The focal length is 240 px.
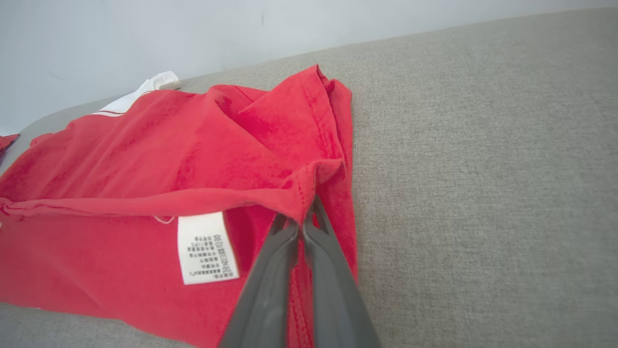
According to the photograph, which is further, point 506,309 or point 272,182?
point 272,182

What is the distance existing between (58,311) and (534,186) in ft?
1.10

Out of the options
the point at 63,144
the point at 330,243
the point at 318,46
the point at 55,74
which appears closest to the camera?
the point at 330,243

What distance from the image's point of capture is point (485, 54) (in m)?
0.20

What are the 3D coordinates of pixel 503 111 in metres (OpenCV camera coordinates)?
(0.132, -0.053, 0.155)

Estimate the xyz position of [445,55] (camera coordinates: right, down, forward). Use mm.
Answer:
(123, -121, 209)

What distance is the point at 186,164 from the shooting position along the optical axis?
7.52 inches

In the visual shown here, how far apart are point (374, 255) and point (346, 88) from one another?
0.14m

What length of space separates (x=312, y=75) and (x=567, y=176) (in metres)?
0.18

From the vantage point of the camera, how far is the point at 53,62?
512 millimetres

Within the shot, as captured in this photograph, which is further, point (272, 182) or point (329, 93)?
point (329, 93)

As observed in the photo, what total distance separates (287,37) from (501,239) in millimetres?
429

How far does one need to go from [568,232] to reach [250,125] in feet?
0.70

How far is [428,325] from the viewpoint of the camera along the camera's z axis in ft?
0.34

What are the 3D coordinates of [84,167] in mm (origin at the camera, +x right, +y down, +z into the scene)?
(-242, -24, 247)

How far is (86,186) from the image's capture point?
0.23 m

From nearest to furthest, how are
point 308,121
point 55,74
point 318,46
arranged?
point 308,121 < point 318,46 < point 55,74

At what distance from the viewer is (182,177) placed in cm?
18.7

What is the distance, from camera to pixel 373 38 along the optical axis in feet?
1.26

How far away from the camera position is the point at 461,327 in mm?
101

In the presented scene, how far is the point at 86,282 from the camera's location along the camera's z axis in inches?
6.27

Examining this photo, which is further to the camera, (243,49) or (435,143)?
(243,49)

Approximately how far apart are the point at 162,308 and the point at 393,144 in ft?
0.59
